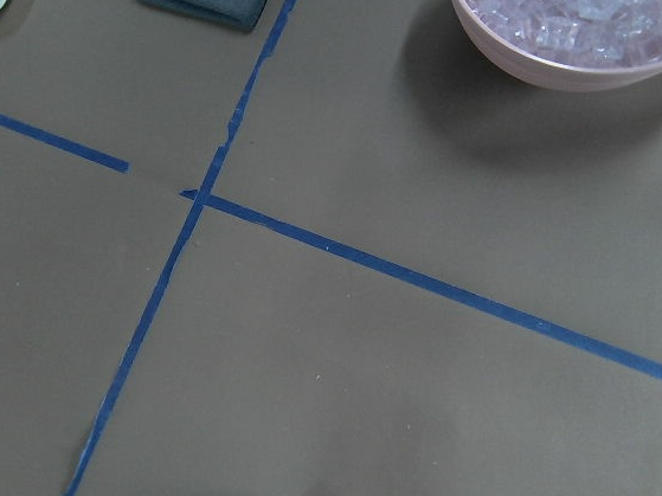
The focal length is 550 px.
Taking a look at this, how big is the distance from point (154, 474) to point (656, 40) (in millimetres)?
460

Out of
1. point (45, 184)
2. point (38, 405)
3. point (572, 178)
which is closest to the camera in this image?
point (572, 178)

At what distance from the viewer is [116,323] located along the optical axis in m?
0.434

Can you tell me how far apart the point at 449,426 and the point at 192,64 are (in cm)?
35.5

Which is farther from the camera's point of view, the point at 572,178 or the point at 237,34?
the point at 237,34

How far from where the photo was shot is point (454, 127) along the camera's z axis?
0.423m

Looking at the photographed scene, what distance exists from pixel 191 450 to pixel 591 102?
397 mm

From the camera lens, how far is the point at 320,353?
408mm

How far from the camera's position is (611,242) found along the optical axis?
39.2cm

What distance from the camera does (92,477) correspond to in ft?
1.361

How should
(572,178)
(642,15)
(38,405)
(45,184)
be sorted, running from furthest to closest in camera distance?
(45,184) → (38,405) → (572,178) → (642,15)

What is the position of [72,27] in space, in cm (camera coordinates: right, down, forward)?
(-23.2, -19.8, 48.8)

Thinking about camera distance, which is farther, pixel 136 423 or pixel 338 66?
pixel 338 66

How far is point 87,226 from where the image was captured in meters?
0.452

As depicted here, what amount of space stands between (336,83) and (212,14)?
126 mm

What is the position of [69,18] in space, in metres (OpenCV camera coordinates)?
(-0.237, -0.208, 0.490)

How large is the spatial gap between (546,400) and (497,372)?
0.120 ft

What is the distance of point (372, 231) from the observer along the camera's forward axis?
16.44 inches

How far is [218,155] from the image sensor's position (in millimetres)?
446

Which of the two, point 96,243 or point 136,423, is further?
point 96,243

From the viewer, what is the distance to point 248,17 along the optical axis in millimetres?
454

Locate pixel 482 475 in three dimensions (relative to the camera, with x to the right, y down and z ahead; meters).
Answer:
(0.104, 0.156, 0.378)

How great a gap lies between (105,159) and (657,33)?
1.379 feet
